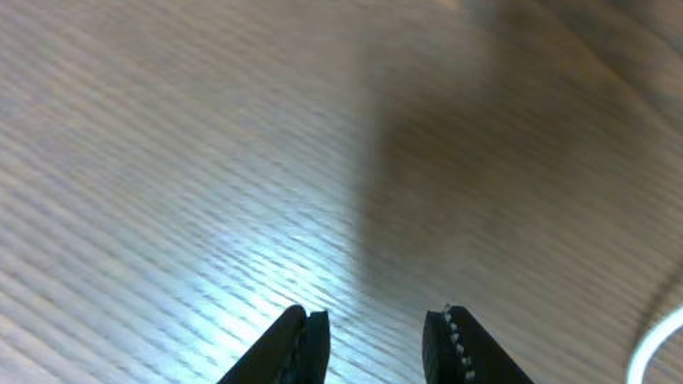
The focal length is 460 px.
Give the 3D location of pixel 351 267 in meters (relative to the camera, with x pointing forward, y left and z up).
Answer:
(0.155, -0.004, -0.025)

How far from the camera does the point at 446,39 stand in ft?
0.48

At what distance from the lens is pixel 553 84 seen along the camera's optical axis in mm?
143

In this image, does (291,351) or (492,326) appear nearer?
(291,351)

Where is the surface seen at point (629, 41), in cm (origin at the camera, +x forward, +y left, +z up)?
(13.9, -9.4, 5.0)

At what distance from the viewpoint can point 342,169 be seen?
153 mm

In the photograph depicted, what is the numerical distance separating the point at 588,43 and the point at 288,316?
12.7 centimetres

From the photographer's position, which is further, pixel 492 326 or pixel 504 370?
pixel 492 326

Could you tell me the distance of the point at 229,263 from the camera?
0.523 feet

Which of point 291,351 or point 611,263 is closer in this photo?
point 291,351

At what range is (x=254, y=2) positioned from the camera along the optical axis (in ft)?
0.50

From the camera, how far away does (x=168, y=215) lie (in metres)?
0.16

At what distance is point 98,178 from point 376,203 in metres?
0.10

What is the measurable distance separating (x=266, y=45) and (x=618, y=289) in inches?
5.64

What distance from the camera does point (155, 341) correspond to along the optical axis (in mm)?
164

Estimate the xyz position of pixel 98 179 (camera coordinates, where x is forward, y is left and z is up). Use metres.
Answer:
(0.162, 0.083, 0.005)

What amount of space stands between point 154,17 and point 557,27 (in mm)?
135

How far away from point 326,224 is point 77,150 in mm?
90

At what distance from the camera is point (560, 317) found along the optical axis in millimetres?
148

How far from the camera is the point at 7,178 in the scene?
16.6 centimetres

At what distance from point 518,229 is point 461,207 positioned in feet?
0.07
